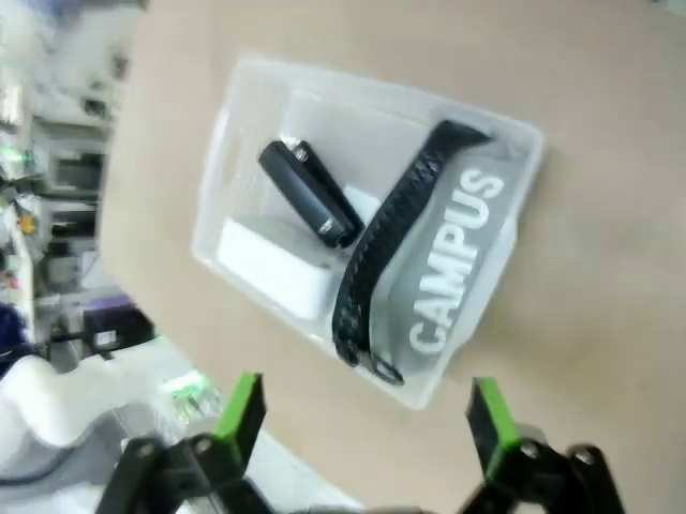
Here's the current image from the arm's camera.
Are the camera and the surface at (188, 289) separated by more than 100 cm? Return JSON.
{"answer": false}
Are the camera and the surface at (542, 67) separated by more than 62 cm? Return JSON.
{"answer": false}
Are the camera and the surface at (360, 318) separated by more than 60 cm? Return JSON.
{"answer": false}
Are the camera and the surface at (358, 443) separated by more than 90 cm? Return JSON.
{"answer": false}
